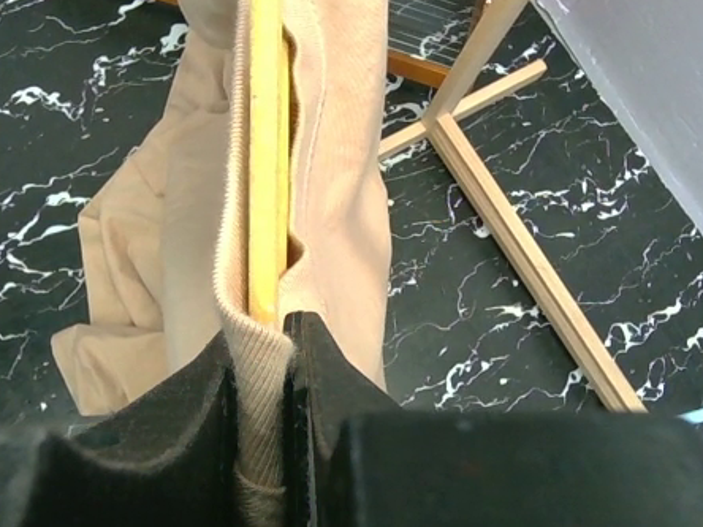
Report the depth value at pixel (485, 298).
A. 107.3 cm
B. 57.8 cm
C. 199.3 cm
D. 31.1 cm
B.
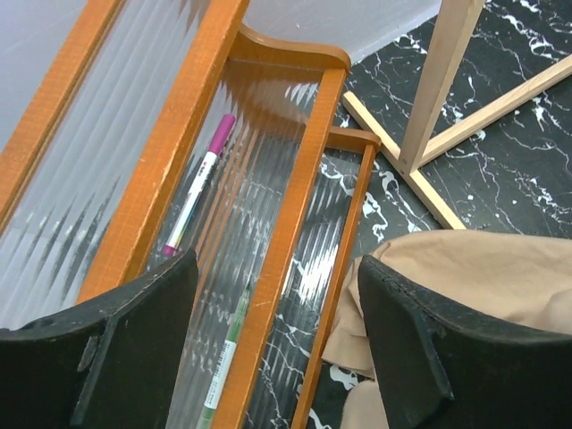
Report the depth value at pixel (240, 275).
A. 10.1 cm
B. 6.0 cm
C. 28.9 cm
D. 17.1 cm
C.
